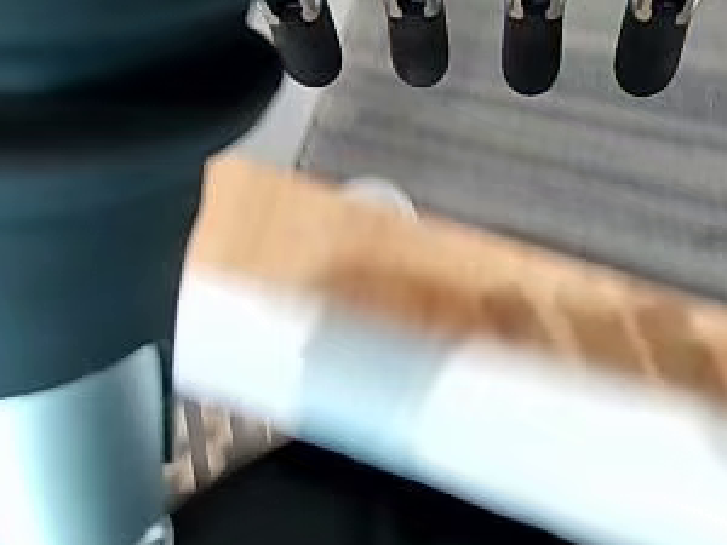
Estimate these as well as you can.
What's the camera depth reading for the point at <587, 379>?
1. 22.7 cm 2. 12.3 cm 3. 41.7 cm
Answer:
2
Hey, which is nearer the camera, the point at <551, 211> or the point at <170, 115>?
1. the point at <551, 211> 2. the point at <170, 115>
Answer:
2
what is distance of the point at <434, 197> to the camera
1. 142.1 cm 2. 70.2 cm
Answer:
2
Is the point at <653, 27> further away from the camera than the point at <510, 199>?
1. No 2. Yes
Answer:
1
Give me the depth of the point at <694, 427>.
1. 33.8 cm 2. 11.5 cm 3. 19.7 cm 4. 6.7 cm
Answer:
2
